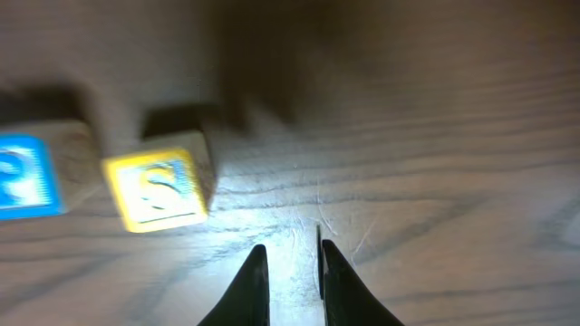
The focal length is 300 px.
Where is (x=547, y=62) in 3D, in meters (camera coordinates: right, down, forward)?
(0.126, -0.048, 0.140)

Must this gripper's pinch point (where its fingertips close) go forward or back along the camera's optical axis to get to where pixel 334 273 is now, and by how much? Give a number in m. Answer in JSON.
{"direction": "back", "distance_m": 0.020}

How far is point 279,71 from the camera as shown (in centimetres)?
12.9

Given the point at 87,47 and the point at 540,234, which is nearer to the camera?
the point at 87,47

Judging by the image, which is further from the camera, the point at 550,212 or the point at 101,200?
the point at 550,212

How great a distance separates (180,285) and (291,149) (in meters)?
0.094

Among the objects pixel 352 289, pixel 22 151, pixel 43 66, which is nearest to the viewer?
pixel 352 289

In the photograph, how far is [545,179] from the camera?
0.159 meters

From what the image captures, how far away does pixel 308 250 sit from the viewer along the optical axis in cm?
15.7

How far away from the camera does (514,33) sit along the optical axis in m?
0.135

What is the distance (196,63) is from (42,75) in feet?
0.206

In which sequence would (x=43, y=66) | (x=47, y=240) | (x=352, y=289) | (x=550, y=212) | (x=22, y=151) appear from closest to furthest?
(x=352, y=289)
(x=22, y=151)
(x=43, y=66)
(x=47, y=240)
(x=550, y=212)

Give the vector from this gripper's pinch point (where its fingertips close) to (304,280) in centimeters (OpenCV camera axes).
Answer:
(1.0, 3.1, 6.8)

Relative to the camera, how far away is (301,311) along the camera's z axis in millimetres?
169

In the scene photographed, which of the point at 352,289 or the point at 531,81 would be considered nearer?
the point at 352,289

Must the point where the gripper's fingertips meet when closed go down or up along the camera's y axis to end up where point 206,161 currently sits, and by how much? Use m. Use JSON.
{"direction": "up", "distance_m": 0.035}

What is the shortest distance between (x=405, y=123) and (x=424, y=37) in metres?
0.039

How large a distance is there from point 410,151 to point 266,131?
7.2 cm

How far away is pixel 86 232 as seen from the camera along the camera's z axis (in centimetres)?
14.1

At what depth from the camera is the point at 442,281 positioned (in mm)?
172

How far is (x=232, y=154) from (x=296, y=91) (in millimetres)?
42

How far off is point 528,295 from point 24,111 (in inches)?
11.38

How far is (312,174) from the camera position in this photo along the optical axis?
14.5 cm

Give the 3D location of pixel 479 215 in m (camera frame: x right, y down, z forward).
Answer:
(0.107, 0.030, 0.162)

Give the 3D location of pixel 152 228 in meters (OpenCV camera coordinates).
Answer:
(-0.052, 0.026, 0.113)

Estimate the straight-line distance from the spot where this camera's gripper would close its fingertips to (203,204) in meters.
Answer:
0.042

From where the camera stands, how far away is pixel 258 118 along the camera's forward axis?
0.134 metres
